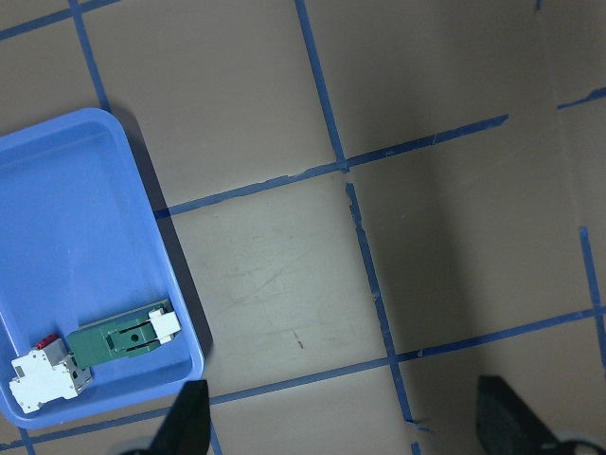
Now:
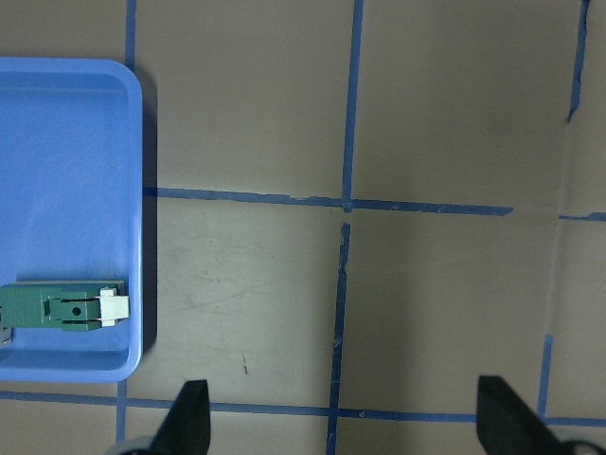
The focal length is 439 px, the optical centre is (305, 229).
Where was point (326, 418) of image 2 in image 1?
[387, 367]
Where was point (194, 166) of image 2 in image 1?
[193, 177]
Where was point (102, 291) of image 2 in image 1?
[150, 314]
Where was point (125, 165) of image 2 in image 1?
[133, 197]
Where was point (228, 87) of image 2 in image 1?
[198, 94]
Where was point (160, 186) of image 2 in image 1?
[170, 205]
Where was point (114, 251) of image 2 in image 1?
[150, 276]
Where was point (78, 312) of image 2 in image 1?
[136, 338]
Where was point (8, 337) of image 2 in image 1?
[90, 376]
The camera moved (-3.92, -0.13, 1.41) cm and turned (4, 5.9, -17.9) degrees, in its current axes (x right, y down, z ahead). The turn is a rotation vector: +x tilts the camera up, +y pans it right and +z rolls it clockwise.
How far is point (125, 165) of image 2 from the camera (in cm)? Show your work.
In image 1: (133, 197)
Lens distortion: small
Corrected for the turn = (133, 197) rotated by (-4, -5.9, 17.9) degrees = (95, 166)
Disparity in x = 95 − 125 = -30 px
Pixels from centre = 95 − 305 = -210 px
Depth = (focal length × move right − pixels from centre × move ahead) ÷ disparity = (439 × (-3.92) − (-210) × 1.41) ÷ (-30) = (-1720.88 − (-296.1)) ÷ (-30) = -1424.78 ÷ (-30) = 47.5 cm
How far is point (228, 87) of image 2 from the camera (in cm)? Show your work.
In image 1: (198, 94)
Lens distortion: small
Corrected for the turn = (198, 94) rotated by (-4, -5.9, 17.9) degrees = (195, 90)
Disparity in x = 195 − 228 = -33 px
Pixels from centre = 195 − 305 = -110 px
Depth = (focal length × move right − pixels from centre × move ahead) ÷ disparity = (439 × (-3.92) − (-110) × 1.41) ÷ (-33) = (-1720.88 − (-155.1)) ÷ (-33) = -1565.78 ÷ (-33) = 47.4 cm
